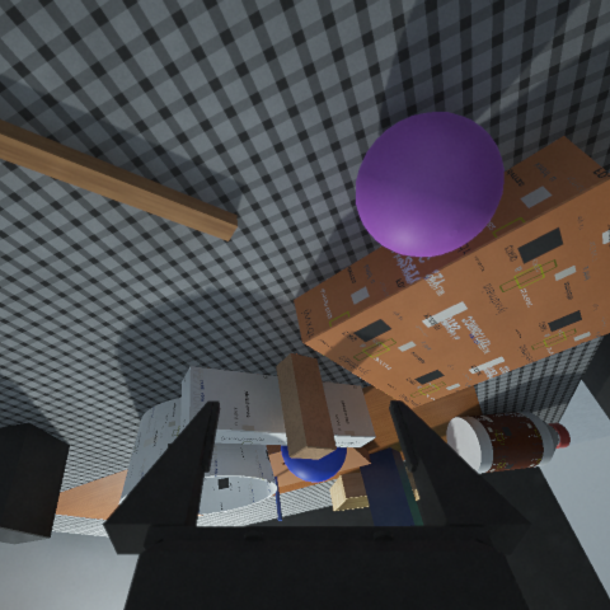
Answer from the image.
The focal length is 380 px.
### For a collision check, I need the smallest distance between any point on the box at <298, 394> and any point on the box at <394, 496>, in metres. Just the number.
0.290

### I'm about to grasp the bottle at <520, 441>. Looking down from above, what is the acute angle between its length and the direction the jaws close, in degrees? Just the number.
6

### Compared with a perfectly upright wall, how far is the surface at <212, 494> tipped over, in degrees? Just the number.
8

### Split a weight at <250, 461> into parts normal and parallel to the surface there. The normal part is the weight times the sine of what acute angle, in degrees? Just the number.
8

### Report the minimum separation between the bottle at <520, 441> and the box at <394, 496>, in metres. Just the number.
0.075

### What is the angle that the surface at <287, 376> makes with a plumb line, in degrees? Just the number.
1

